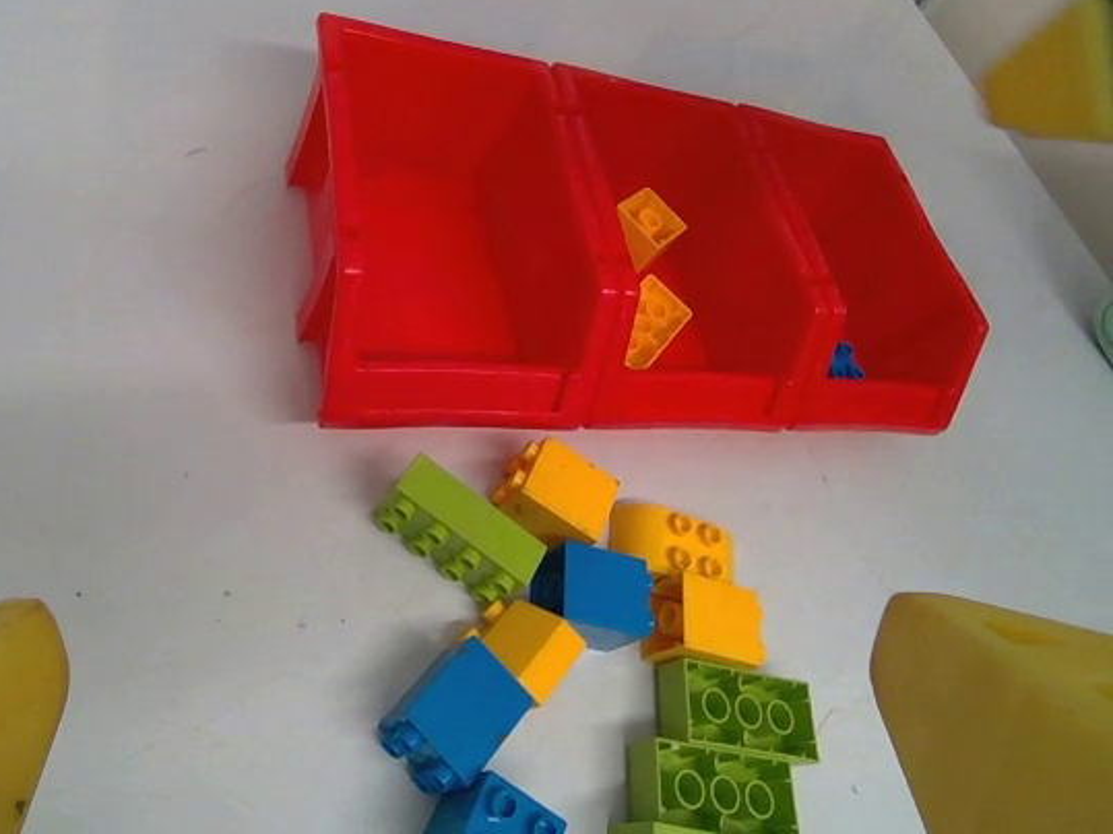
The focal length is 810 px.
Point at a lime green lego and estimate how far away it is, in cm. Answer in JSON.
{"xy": [444, 523], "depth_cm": 31.0}
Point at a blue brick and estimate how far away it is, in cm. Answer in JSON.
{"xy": [455, 719], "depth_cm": 27.4}
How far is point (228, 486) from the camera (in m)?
0.32
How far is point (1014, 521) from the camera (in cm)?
48.5
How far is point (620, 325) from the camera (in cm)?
34.7
